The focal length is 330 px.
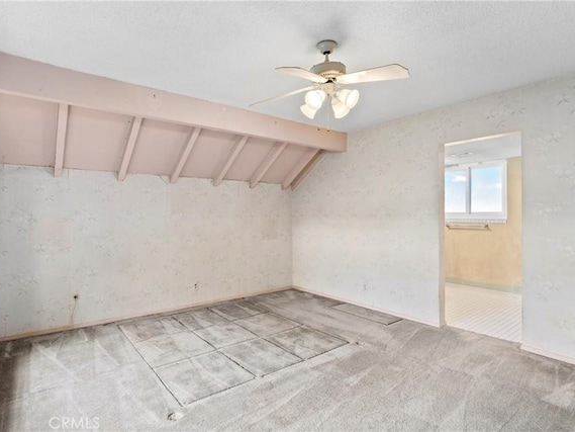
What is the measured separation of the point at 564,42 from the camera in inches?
94.8

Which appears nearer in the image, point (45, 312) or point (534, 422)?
point (534, 422)

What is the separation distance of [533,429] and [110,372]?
10.0 ft

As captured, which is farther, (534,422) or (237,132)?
(237,132)

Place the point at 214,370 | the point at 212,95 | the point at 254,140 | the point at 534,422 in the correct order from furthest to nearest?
the point at 254,140 → the point at 212,95 → the point at 214,370 → the point at 534,422

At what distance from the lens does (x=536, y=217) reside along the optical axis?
10.4 feet

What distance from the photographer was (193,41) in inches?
90.1

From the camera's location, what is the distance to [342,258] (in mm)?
5049

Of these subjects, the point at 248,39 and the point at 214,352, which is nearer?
the point at 248,39

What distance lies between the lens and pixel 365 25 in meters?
2.12

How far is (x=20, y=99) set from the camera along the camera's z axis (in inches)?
113

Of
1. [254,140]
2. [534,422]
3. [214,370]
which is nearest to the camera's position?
[534,422]

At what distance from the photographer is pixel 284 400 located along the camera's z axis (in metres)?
2.35

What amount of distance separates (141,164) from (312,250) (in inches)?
116

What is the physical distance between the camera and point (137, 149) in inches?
152

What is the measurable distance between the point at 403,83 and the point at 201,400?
315 centimetres

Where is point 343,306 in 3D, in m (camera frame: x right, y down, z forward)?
(0.79, 1.29, 4.75)

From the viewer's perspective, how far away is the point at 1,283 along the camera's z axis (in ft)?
11.1

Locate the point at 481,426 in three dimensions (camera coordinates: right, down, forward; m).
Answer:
(1.22, 1.32, 2.11)

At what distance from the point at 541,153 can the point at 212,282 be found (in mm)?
4221

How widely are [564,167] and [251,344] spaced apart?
3.34m

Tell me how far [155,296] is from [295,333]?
2.02m

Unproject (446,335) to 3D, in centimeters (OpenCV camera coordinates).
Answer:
(172, 130, 364)
